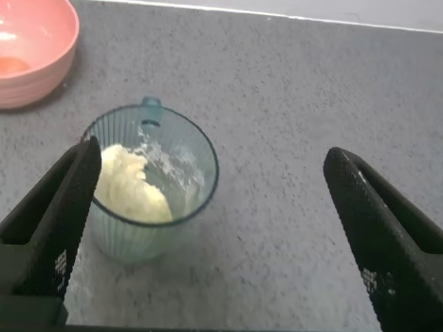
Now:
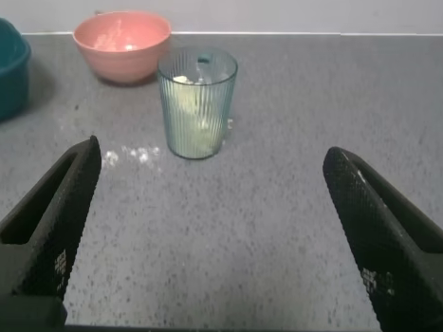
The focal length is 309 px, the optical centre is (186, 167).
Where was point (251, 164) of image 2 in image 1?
[218, 256]
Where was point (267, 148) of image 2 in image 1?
[233, 223]
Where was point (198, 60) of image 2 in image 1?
[142, 122]
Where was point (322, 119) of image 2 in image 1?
[286, 164]
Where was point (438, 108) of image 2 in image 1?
[390, 137]
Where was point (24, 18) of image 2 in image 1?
out of view
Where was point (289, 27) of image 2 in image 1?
[231, 2]
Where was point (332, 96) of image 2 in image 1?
[292, 123]
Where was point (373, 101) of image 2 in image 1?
[333, 130]
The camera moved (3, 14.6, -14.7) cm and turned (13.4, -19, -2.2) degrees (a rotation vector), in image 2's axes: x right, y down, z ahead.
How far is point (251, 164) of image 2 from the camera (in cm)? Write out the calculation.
Match in image 1: (218, 256)
Lens distortion: small
Without the rotation = (218, 256) rotated by (-13.4, 19, 2.2) degrees = (334, 360)
Shift in y = 360 − 164 = 196 px
Pixels from centre = 360 − 167 = 193 px
Depth = (focal length × move down − pixels from centre × move ahead) / shift = (309 × 14.6 − 193 × (-14.7)) / 196 = (4511.4 − (-2837.1)) / 196 = 7348.5 / 196 = 37.5 cm
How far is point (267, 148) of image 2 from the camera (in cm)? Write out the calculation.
Match in image 1: (233, 223)
Lens distortion: small
Without the rotation = (233, 223) rotated by (-13.4, 19, 2.2) degrees = (353, 320)
Shift in y = 320 − 148 = 172 px
Pixels from centre = 320 − 167 = 153 px
Depth = (focal length × move down − pixels from centre × move ahead) / shift = (309 × 14.6 − 153 × (-14.7)) / 172 = (4511.4 − (-2249.1)) / 172 = 6760.5 / 172 = 39.3 cm
